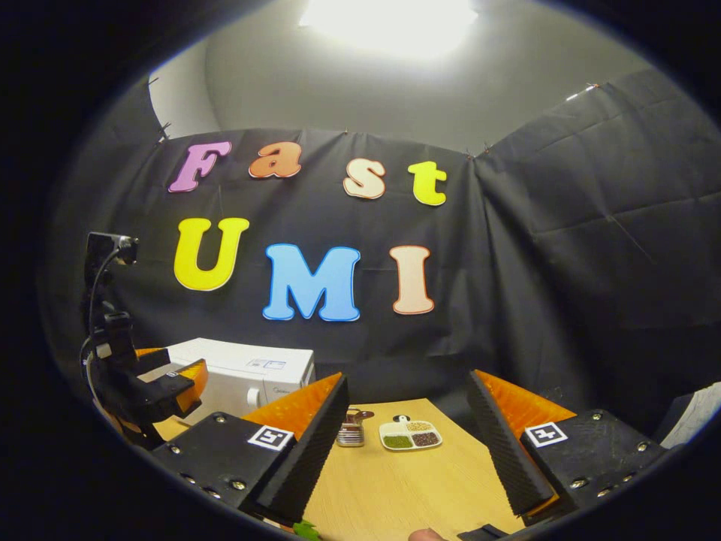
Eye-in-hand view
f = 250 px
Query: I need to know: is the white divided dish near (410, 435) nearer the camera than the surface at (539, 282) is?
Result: yes
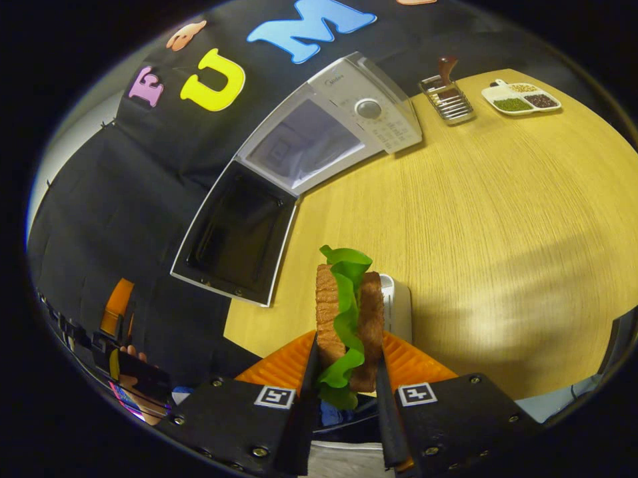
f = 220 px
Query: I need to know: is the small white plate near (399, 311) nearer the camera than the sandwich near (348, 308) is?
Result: no
